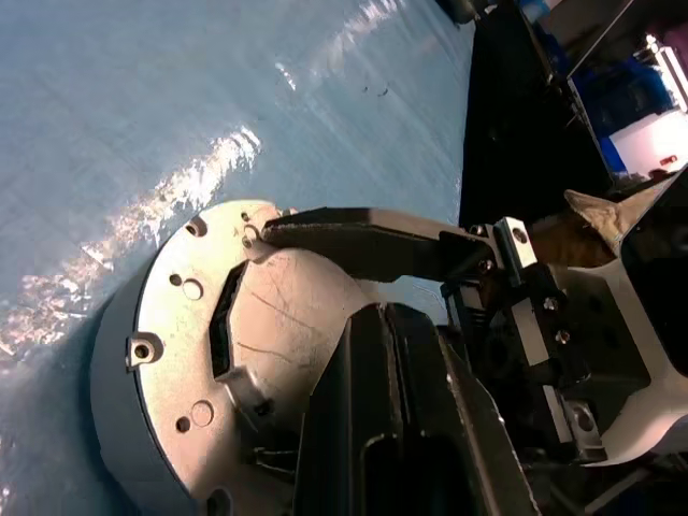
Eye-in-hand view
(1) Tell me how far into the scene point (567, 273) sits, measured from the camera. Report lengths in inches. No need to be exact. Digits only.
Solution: 5
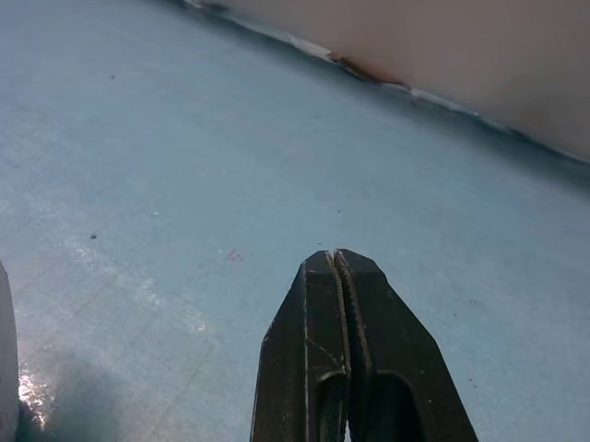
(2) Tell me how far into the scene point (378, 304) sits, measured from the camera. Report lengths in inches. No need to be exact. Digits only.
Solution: 3
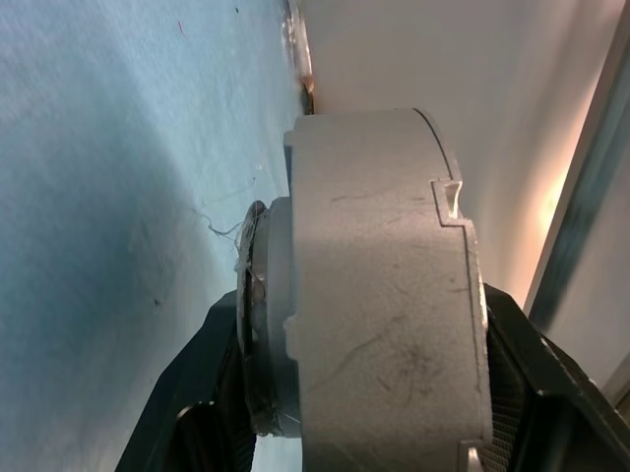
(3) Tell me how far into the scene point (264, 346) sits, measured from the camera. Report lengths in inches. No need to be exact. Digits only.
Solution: 3
